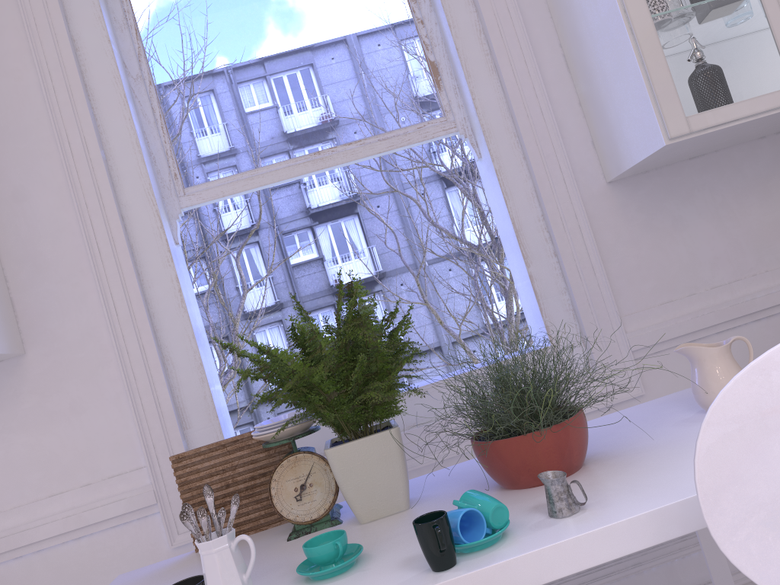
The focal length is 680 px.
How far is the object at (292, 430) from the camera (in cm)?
157.4
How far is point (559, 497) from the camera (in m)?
1.08
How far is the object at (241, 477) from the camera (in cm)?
164.9
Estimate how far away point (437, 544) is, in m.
0.99
